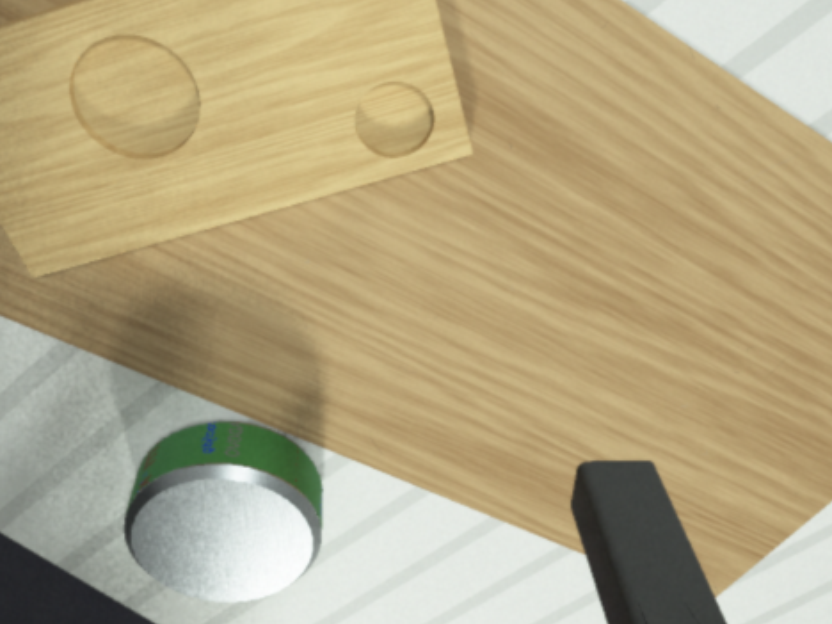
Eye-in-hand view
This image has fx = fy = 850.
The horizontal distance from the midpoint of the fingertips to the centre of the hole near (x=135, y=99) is 62 millimetres.
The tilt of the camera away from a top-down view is 34 degrees.
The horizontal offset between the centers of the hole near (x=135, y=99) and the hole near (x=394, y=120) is 87 millimetres.
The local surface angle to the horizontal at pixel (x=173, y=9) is 0 degrees.
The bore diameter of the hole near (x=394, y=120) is 27 millimetres.
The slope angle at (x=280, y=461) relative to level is 90 degrees.
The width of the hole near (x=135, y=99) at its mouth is 43 millimetres.
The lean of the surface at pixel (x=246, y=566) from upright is 90 degrees.
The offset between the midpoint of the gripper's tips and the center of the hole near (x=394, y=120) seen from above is 37 millimetres.
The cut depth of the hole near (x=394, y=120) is 5 millimetres.
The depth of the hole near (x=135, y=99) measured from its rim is 5 millimetres.
